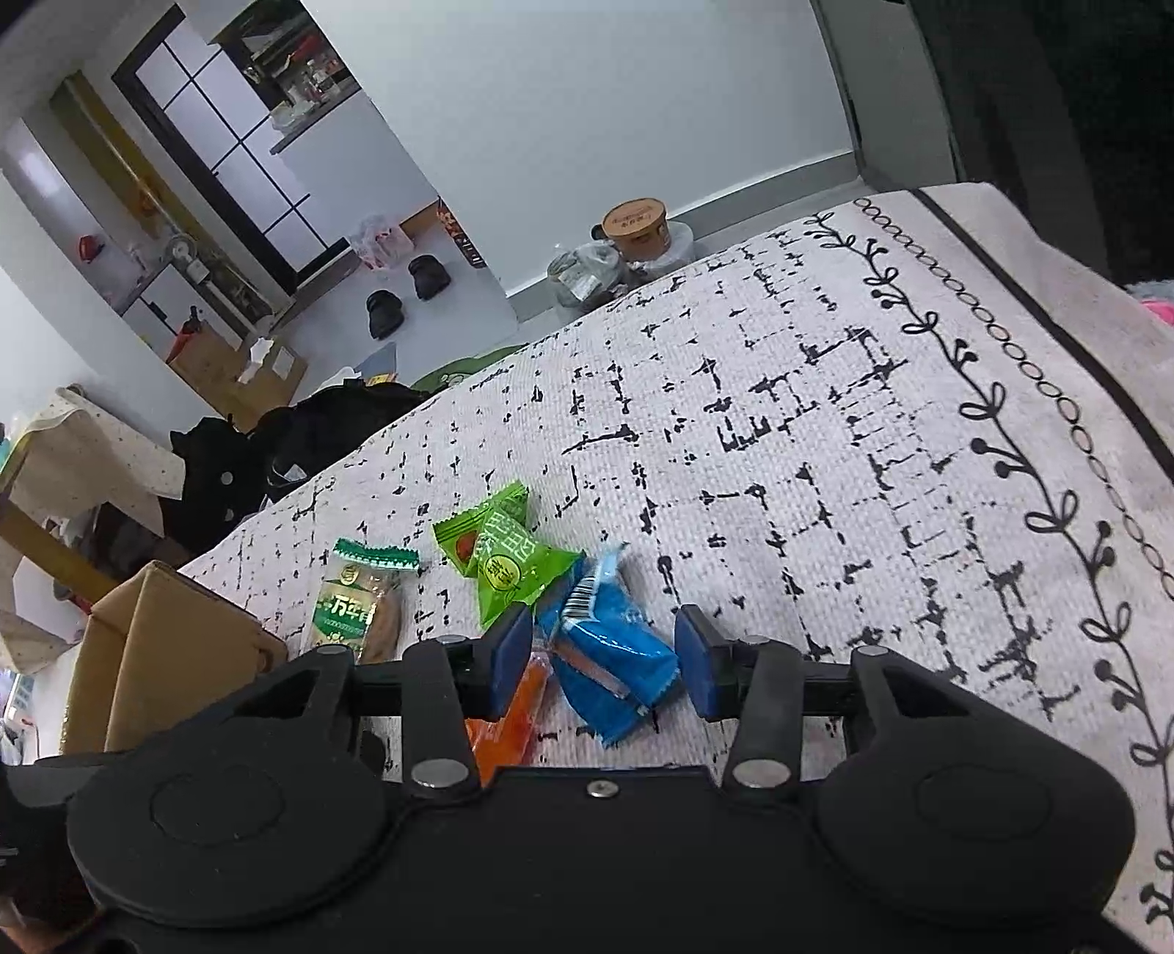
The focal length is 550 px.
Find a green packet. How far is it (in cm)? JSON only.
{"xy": [515, 568], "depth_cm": 19.1}
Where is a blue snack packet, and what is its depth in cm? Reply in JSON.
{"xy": [613, 667], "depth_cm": 15.2}
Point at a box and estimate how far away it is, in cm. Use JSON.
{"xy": [169, 647], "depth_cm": 19.1}
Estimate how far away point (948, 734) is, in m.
0.055
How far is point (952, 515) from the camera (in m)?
0.144
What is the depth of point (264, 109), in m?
1.902
